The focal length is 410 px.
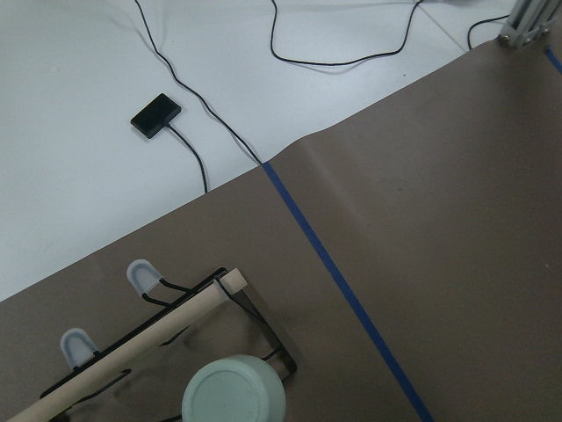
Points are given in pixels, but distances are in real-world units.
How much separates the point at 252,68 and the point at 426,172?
1.199ft

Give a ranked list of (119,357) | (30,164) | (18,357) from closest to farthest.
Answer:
(119,357) < (18,357) < (30,164)

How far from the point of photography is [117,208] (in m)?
0.613

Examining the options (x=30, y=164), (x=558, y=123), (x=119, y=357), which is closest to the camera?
(x=119, y=357)

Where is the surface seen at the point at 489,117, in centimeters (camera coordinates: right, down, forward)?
(26.0, -11.9, 50.7)

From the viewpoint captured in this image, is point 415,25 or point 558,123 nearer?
point 558,123

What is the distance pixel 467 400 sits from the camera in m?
0.396

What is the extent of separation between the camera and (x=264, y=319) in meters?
0.433

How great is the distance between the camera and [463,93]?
0.523 metres

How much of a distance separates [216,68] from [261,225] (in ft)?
1.175

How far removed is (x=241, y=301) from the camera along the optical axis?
1.457 ft

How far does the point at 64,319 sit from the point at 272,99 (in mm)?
438

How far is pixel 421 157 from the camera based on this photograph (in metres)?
0.494

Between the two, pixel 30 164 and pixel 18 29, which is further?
pixel 18 29

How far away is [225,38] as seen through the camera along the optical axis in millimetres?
727

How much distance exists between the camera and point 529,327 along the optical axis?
1.365 feet

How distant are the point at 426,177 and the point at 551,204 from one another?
0.462ft

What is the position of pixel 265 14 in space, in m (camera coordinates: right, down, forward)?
(-0.028, -0.360, 0.741)

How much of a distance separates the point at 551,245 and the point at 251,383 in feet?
1.214

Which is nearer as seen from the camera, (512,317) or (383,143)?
(512,317)

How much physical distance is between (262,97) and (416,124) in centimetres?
26.9

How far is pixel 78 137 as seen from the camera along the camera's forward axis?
66.8cm

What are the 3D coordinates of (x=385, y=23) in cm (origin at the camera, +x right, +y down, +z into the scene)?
(18.2, -33.2, 71.4)
